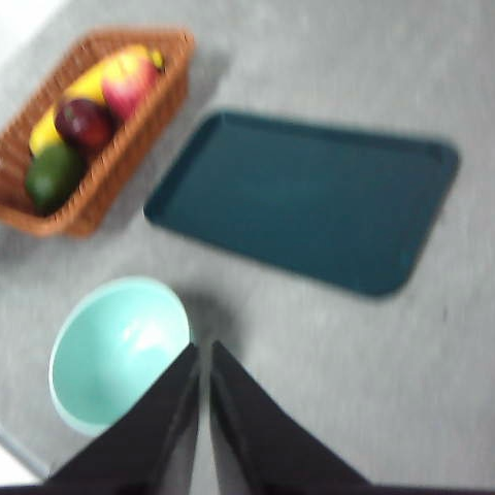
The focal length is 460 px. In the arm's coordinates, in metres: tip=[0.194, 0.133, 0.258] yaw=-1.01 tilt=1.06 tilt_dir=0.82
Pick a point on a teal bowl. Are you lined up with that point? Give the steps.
Teal bowl: at (126, 330)
Where the gripper would land if lowered straight down: (351, 494)
Error right in the picture ≈ -0.164 m
Error up in the picture ≈ 0.131 m
Picture right, in the arm's axes = (cos(yaw), sin(yaw)) = (cos(-1.01), sin(-1.01)) = (0.532, -0.847)
Picture up, in the arm's axes = (-sin(yaw), cos(yaw)) = (0.847, 0.532)
Move = error right × picture right + error up × picture up = -0.164 × (0.532, -0.847) + 0.131 × (0.847, 0.532) = (0.024, 0.209) m
New position = tip + move = (0.194, 0.133) + (0.024, 0.209) = (0.218, 0.342) m
Length of the move = √(0.024² + 0.209²) = 0.210 m
Lined up (within 0.02 m)? 0.210 ≥ 0.02, so no
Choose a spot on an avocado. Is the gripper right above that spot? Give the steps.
Avocado: at (55, 174)
Where the gripper would land if lowered straight down: (351, 494)
Error right in the picture ≈ -0.241 m
Error up in the picture ≈ 0.303 m
Picture right, in the arm's axes = (cos(yaw), sin(yaw)) = (cos(-1.01), sin(-1.01)) = (0.532, -0.847)
Picture up, in the arm's axes = (-sin(yaw), cos(yaw)) = (0.847, 0.532)
Move = error right × picture right + error up × picture up = -0.241 × (0.532, -0.847) + 0.303 × (0.847, 0.532) = (0.128, 0.365) m
New position = tip + move = (0.194, 0.133) + (0.128, 0.365) = (0.322, 0.498) m
Length of the move = √(0.128² + 0.365²) = 0.387 m
Lined up (within 0.02 m)? 0.387 ≥ 0.02, so no
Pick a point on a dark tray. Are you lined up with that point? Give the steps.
Dark tray: at (332, 205)
Where the gripper would land if lowered straight down: (351, 494)
Error right in the picture ≈ 0.026 m (as if seen from straight overhead; perspective puts the point's pixel left of the landing spot)
Error up in the picture ≈ 0.222 m
Picture right, in the arm's axes = (cos(yaw), sin(yaw)) = (cos(-1.01), sin(-1.01)) = (0.532, -0.847)
Picture up, in the arm's axes = (-sin(yaw), cos(yaw)) = (0.847, 0.532)
Move = error right × picture right + error up × picture up = 0.026 × (0.532, -0.847) + 0.222 × (0.847, 0.532) = (0.202, 0.096) m
New position = tip + move = (0.194, 0.133) + (0.202, 0.096) = (0.396, 0.229) m
Length of the move = √(0.202² + 0.096²) = 0.224 m
Lined up (within 0.02 m)? 0.224 ≥ 0.02, so no
